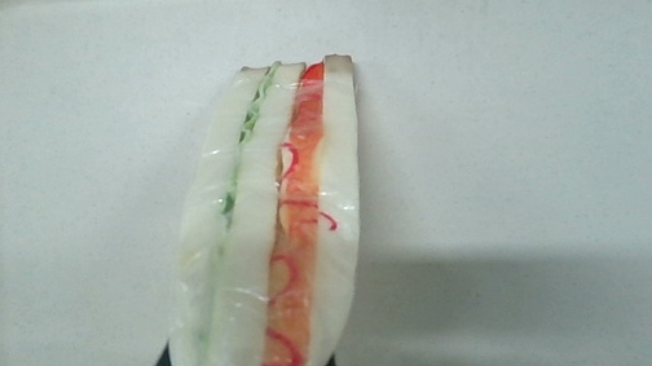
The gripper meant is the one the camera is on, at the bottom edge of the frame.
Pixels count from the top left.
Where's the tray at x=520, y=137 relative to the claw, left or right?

Right

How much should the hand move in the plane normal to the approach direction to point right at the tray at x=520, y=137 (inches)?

Right 4.1 inches, up 2.7 inches

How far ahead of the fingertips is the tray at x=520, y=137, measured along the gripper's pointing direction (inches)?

About 1.8 inches

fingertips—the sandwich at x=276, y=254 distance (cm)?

About 4.9 centimeters

